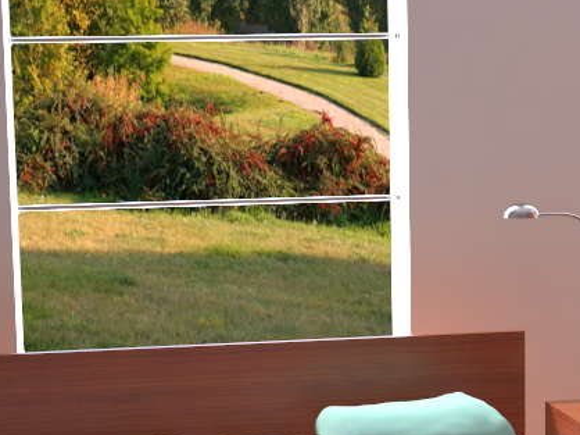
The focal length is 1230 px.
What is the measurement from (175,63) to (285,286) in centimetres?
98

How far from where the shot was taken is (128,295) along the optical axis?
189 inches

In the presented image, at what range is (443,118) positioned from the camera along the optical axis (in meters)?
2.82

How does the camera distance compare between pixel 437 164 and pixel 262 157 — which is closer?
pixel 437 164

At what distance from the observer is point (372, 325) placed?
4947mm

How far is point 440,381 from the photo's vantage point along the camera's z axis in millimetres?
2593

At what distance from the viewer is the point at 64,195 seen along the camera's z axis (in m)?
4.73

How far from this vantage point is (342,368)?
2.56 metres

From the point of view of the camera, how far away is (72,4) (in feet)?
15.4

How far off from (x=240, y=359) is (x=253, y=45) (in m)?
2.50

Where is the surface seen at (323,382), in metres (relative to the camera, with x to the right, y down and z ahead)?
(0.07, 0.34, 2.56)

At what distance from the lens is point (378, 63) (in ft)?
16.0

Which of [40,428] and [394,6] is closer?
[40,428]

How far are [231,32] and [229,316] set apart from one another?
111 centimetres

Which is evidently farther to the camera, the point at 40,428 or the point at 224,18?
the point at 224,18

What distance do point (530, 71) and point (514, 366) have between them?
692 mm

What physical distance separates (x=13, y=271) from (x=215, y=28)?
230cm

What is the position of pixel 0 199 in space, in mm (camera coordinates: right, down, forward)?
(-632, -39, 2686)

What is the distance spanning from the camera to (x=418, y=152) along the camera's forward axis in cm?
281

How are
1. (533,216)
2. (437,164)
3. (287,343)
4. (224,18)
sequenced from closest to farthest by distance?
(533,216) < (287,343) < (437,164) < (224,18)

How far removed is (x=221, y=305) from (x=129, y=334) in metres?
0.38

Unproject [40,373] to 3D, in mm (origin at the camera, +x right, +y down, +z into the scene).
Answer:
(-503, 314, 2473)

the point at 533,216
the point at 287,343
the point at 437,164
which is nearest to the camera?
the point at 533,216
